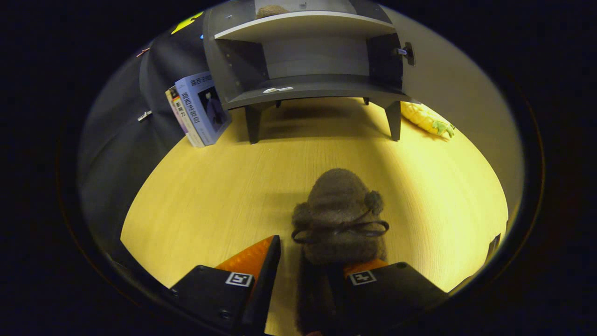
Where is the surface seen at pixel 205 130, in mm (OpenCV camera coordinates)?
(-282, -145, 367)

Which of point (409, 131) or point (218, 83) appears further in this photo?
point (409, 131)

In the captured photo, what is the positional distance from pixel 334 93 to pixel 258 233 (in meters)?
0.278

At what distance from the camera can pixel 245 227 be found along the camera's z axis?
0.205m

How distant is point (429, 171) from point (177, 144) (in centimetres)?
83.9

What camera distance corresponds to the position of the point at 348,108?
41.1 centimetres

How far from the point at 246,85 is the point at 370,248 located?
444mm

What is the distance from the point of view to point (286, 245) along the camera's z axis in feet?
0.584

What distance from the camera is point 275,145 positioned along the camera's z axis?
0.333 metres

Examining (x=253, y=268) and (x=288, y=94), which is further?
(x=288, y=94)

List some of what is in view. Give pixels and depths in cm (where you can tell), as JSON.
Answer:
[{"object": "dark handle", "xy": [408, 52]}, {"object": "yellow pineapple toy", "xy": [426, 119]}, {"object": "brown fuzzy shoe", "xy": [343, 210]}, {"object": "wooden table", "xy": [210, 196], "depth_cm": 26.0}, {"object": "grey shoe cabinet", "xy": [308, 88], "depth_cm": 23.1}]

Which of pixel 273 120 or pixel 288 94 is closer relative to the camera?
pixel 288 94

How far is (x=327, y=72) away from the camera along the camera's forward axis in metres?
0.423

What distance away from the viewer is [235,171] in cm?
29.6

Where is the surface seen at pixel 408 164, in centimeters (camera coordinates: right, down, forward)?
(19.8, -2.1, 23.4)

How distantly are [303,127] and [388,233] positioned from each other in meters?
0.321

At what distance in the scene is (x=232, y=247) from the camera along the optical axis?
184mm

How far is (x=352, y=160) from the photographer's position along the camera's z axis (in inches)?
10.37
